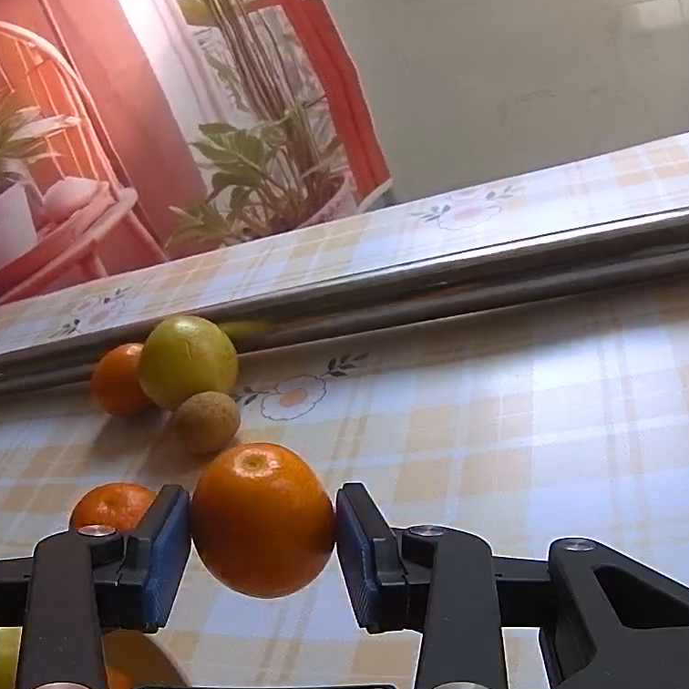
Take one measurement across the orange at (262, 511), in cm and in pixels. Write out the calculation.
Actual size ≈ 3.3 cm
Edges: (262, 441), (262, 599)
Apparent size = 599 - 441 = 158 px
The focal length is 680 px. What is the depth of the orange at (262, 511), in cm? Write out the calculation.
Depth = focal length · actual size / apparent size = 680 · 3.3 / 158 = 14.2 cm
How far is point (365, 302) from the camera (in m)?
0.307
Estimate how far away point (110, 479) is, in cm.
31.3
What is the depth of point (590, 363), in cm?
23.9
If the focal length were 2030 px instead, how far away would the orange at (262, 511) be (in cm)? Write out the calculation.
Depth = focal length · actual size / apparent size = 2030 · 3.3 / 158 = 42.4 cm
